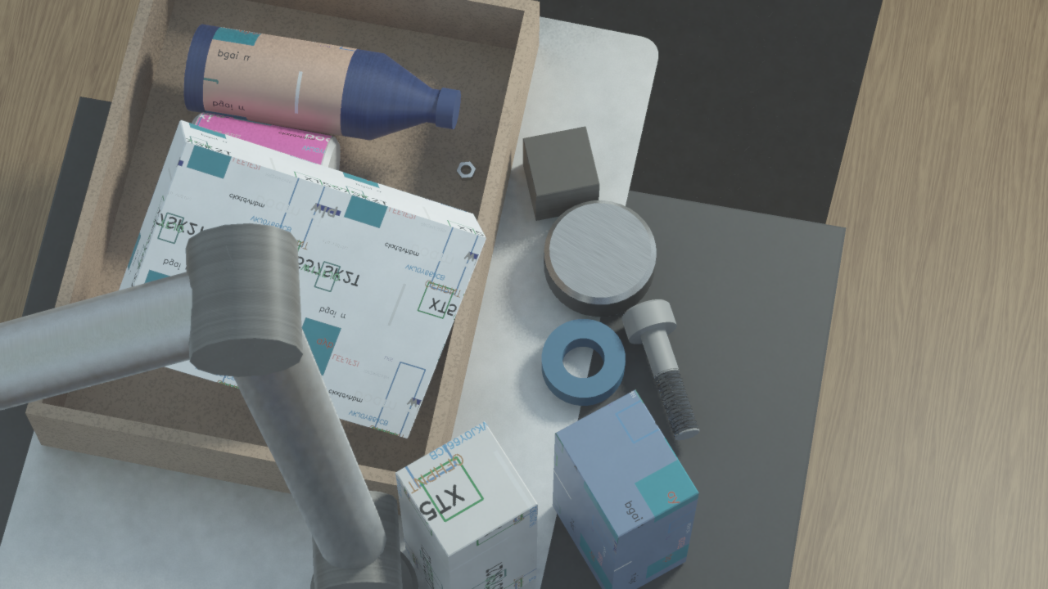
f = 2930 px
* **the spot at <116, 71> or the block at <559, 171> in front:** the block at <559, 171>
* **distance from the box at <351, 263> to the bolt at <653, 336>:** 0.26 meters
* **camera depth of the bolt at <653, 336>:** 2.20 meters
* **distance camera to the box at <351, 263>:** 2.07 meters
